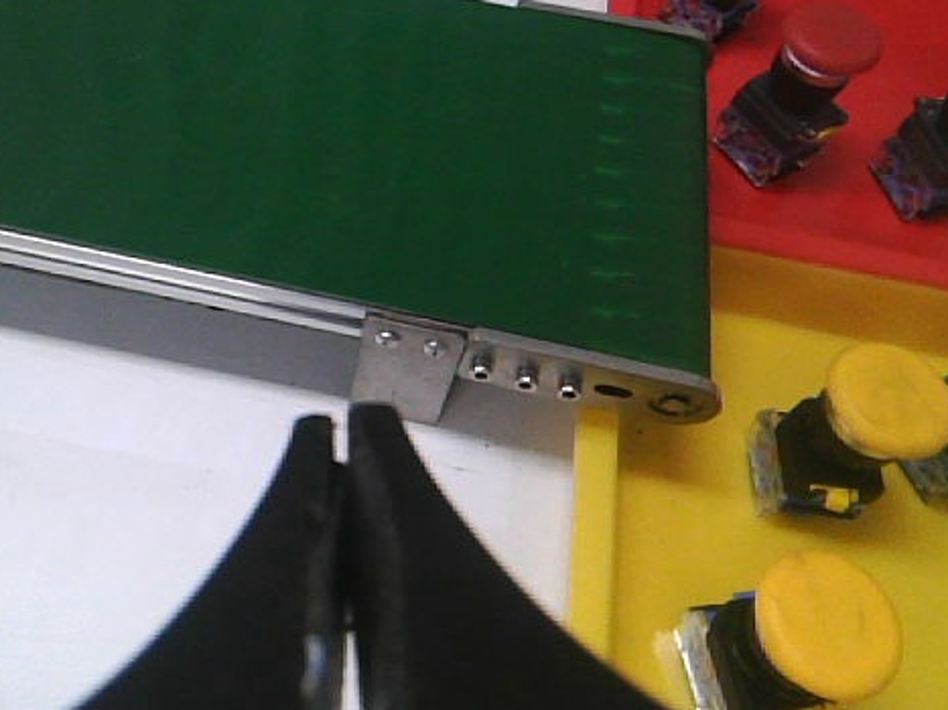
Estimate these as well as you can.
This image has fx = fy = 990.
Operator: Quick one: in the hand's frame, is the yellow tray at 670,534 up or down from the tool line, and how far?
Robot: You'd move 155mm down.
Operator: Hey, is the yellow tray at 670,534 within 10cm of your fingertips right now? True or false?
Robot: false
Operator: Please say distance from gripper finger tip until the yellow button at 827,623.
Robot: It's 204mm.
